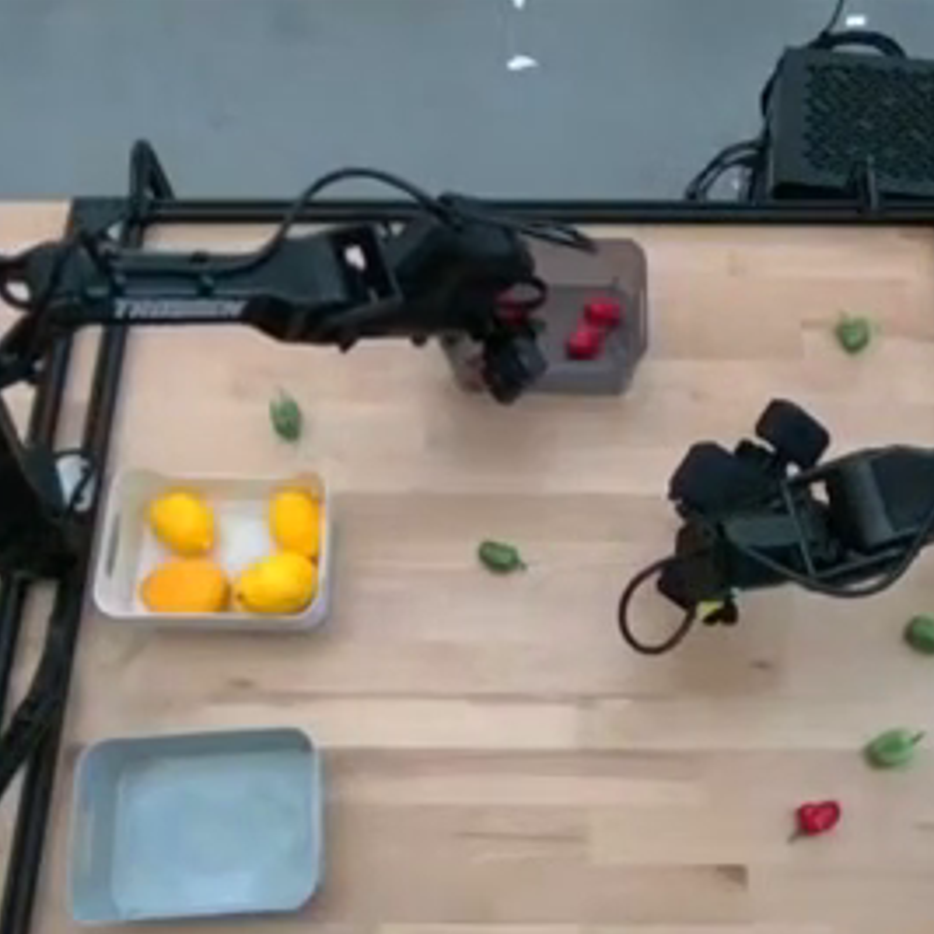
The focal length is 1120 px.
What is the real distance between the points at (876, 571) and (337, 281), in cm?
42.3
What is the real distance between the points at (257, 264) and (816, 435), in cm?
46.2
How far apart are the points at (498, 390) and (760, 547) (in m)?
0.267
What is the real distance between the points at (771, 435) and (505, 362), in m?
0.223
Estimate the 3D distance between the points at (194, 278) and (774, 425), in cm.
46.2
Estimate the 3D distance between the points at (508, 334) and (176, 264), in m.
0.288
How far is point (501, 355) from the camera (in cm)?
91.8
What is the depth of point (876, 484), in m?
0.739
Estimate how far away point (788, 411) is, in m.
0.898
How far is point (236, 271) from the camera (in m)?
0.772
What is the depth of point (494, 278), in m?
0.891
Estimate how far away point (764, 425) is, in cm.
90.3
